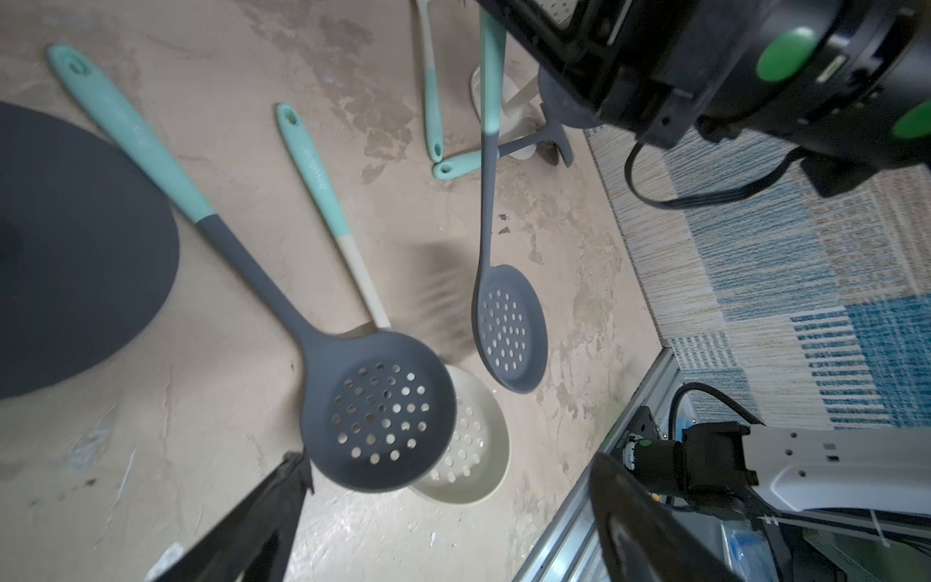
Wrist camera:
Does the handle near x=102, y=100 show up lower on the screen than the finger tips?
no

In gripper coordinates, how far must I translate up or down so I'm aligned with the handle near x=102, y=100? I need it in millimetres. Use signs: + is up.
91

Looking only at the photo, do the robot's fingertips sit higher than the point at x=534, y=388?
no

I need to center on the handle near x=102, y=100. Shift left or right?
left

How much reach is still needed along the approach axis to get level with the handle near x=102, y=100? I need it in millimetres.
142

